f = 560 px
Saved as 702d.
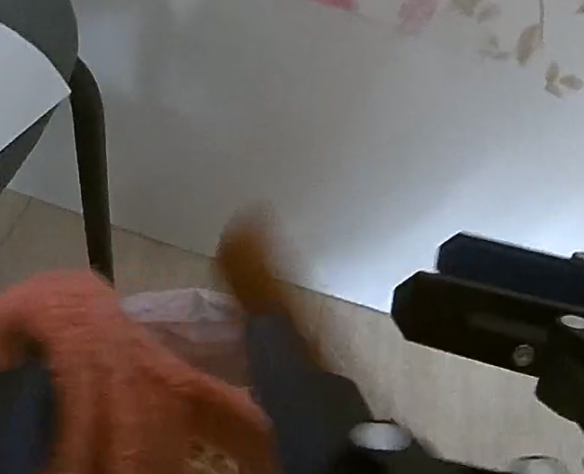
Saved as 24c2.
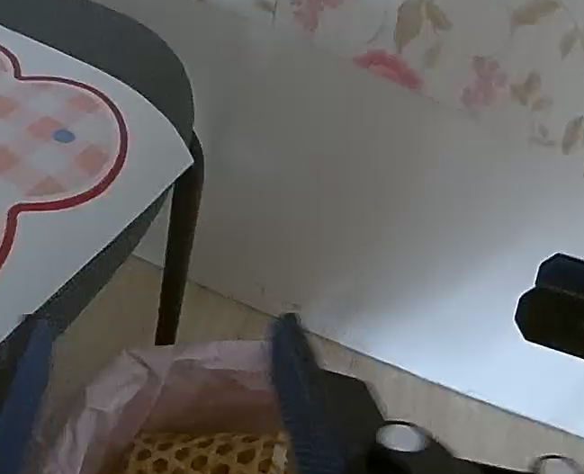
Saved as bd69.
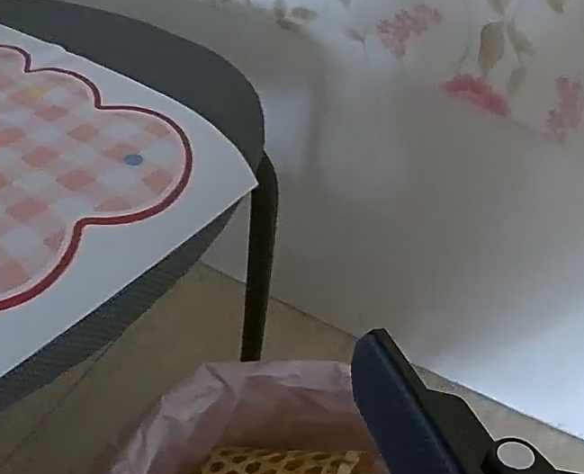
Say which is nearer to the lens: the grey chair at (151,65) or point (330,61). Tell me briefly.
Closer: the grey chair at (151,65)
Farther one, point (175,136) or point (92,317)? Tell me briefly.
Point (175,136), I'd say.
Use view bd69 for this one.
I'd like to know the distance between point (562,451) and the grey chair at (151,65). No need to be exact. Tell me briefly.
Estimated: 816 mm.
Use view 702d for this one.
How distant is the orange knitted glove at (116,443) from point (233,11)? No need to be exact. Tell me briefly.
About 513 mm, straight-line.
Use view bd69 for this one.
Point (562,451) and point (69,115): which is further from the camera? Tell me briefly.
That would be point (562,451).
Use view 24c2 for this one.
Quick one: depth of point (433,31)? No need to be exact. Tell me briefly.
I'd estimate 529 mm.
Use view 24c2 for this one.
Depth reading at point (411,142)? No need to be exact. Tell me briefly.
Somewhere near 612 mm.
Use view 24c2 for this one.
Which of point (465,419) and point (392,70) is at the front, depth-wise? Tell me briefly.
point (392,70)
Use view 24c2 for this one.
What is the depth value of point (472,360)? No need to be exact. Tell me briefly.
It's 816 mm away.
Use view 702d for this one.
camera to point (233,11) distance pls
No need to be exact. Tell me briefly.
533 mm or so.
